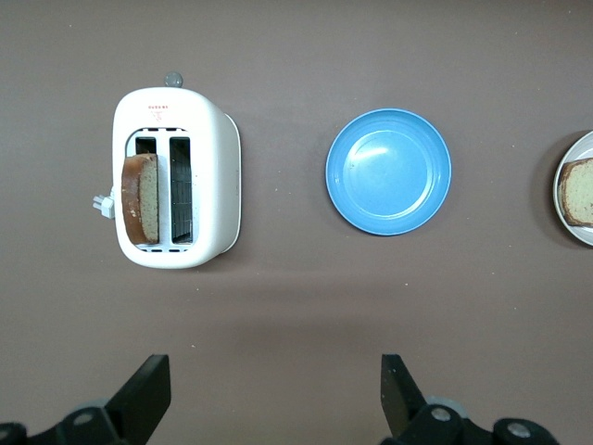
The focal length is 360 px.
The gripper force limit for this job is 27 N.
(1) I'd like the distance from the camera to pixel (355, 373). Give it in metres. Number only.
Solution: 0.619
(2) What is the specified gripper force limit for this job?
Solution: 27 N.
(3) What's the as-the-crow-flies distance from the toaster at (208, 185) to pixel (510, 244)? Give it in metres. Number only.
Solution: 0.498
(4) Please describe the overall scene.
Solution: A white toaster with a slice of bread in one slot stands on a plain brownish-grey surface, next to an empty blue plate. At the right edge, another slice of bread rests on a white plate that is only partly in view. Two dark gripper fingers extend into the bottom of the view.
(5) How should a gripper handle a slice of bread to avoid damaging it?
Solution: Gently, with light pressure.
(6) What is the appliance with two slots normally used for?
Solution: Toasting slices of bread.
